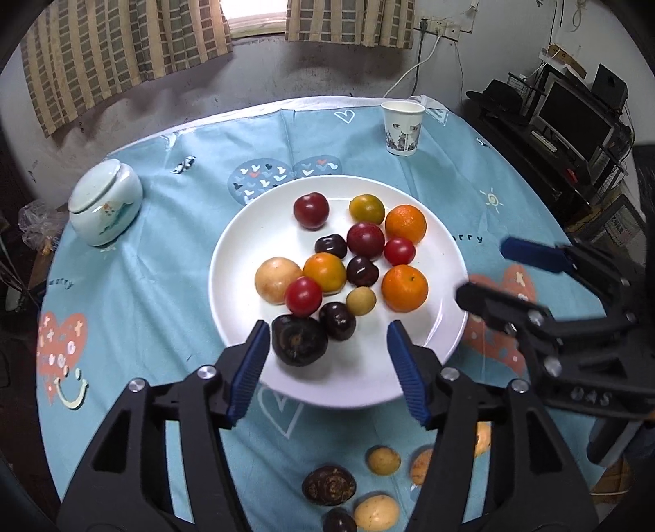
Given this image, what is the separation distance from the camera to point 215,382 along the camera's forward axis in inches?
2.75

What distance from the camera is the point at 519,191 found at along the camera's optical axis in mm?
339

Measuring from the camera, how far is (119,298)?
0.226m

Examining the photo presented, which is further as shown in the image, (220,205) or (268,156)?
(268,156)

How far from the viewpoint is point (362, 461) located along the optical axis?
0.533 feet

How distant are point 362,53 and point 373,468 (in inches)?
45.48

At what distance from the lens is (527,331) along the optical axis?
0.077m

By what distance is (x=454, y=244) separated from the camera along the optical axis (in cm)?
24.8

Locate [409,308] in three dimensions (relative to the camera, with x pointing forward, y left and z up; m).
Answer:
(0.221, -0.076, -0.045)

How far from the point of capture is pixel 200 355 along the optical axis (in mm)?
203

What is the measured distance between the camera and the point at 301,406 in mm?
187

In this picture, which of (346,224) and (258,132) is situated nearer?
(346,224)

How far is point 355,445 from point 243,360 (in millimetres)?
158

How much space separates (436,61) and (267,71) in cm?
73.2

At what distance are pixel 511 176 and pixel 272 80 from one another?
2.866ft

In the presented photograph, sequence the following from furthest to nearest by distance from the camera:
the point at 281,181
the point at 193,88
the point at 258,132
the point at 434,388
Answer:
the point at 193,88, the point at 258,132, the point at 281,181, the point at 434,388

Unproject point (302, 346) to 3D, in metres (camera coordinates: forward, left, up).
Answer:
(0.192, 0.020, -0.069)
